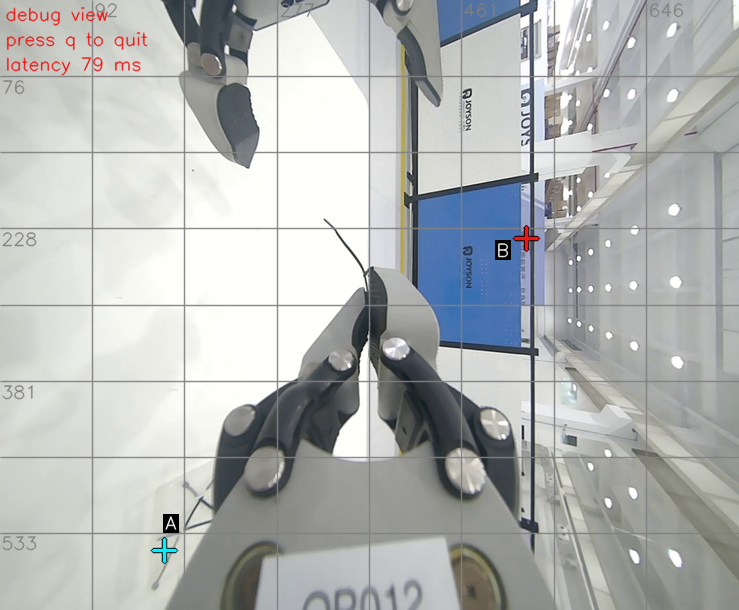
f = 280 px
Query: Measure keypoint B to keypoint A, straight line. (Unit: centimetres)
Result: About 247 cm
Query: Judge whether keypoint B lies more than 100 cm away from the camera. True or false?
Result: True
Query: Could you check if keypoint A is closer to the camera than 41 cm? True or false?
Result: True
